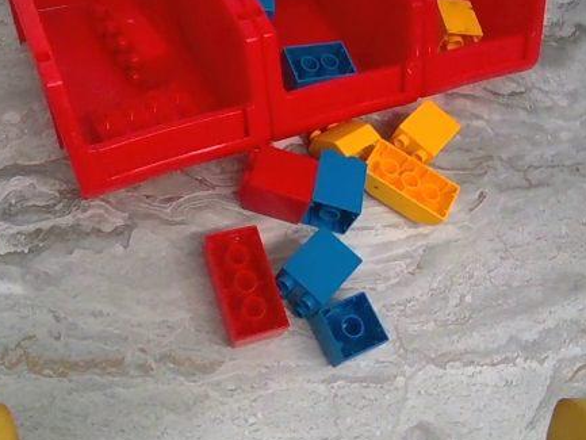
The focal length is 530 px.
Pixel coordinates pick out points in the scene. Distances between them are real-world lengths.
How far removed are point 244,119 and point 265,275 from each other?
9.6 centimetres

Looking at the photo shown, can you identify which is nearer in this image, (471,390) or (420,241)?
(471,390)

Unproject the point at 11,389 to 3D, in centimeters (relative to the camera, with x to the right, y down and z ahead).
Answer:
(-14.5, 8.7, 26.4)

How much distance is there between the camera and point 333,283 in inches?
11.82

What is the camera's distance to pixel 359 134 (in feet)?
1.157

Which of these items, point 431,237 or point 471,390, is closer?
point 471,390

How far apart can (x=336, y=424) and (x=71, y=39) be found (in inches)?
12.19

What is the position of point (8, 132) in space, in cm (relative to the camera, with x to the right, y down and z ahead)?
(-17.9, -5.6, 32.7)

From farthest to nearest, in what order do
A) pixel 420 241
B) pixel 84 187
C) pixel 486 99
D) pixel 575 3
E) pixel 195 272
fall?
pixel 575 3 → pixel 486 99 → pixel 420 241 → pixel 195 272 → pixel 84 187

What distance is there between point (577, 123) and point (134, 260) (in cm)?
38.0

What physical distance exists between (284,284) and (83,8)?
0.255 m

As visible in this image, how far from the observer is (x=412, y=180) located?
36.4 centimetres

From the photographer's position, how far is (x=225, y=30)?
32.2 cm

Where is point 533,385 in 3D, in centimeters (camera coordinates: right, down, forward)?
(15.2, 10.5, 33.8)

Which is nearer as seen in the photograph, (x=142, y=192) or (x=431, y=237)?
(x=142, y=192)

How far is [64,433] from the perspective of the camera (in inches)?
10.27

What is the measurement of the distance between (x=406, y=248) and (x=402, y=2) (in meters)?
0.164

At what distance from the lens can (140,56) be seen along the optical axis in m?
0.340

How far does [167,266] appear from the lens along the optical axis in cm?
31.4

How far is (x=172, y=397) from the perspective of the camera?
28.1cm

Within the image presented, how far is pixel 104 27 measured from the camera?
35.1 cm

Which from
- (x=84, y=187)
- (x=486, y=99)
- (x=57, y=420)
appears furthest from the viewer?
(x=486, y=99)

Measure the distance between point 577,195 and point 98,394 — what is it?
14.68 inches
